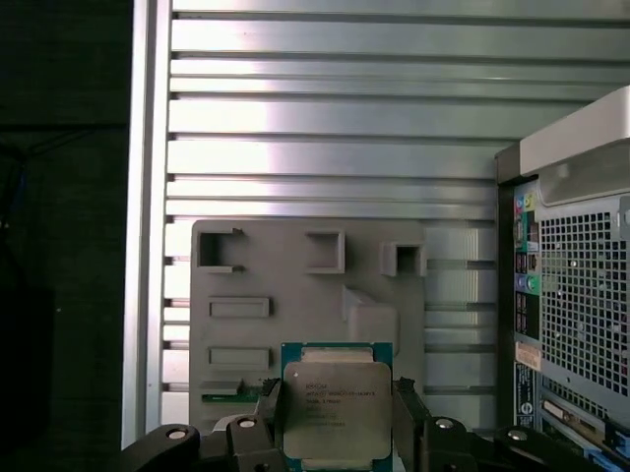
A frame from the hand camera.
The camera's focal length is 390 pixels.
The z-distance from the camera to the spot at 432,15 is 375 mm.
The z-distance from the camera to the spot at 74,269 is 1201 mm.
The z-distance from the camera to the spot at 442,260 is 371 mm.
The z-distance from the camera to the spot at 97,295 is 1197 mm.
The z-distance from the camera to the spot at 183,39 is 376 mm.
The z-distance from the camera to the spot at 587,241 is 260 mm.
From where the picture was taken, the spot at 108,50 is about 1216 mm away.
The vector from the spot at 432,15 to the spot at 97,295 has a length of 1200 mm.
